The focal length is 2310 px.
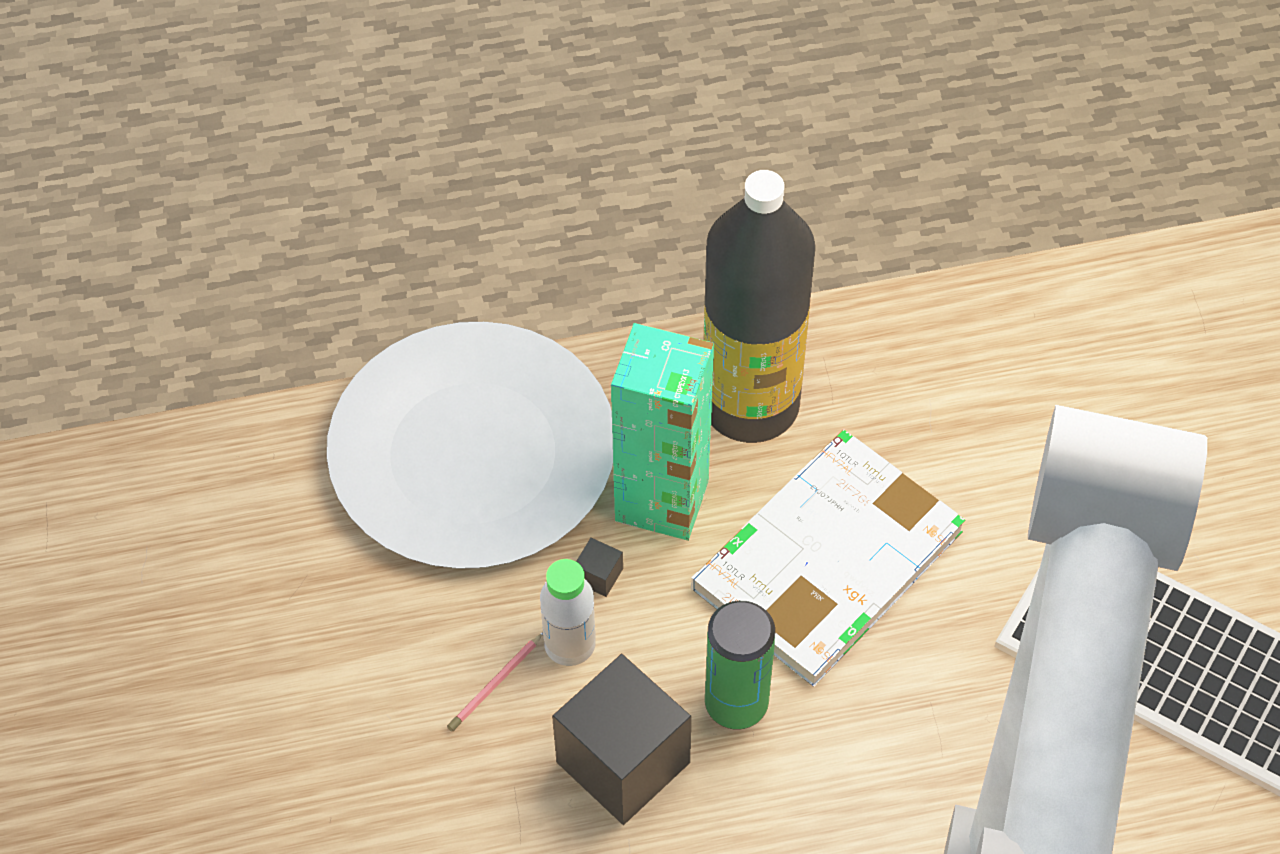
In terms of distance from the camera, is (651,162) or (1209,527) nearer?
(1209,527)

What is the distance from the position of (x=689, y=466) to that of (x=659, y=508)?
8.5 cm

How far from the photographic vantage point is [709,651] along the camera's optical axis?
5.914ft

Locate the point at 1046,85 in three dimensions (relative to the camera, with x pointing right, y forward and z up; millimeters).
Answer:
(548, 3115, 460)

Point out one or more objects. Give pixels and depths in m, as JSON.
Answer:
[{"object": "bottle", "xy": [758, 311], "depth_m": 1.864}, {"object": "block", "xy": [600, 565], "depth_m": 1.937}]

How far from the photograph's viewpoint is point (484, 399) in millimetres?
2057

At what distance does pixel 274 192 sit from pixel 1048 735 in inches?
74.44

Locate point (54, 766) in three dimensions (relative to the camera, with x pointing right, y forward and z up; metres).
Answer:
(-0.475, 1.878, -0.276)

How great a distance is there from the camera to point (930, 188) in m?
3.02

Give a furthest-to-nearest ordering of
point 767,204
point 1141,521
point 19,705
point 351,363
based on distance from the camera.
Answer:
point 351,363 > point 19,705 > point 767,204 > point 1141,521

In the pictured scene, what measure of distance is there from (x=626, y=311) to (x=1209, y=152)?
2.654 ft

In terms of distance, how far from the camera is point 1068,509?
136.1 cm

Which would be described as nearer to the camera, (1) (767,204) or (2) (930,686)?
(1) (767,204)

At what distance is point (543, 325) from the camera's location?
291.3cm

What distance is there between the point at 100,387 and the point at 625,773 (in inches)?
51.82

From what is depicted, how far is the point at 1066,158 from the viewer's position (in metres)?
3.05

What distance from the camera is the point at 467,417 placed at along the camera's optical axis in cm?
204.7

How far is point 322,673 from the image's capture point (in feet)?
6.30
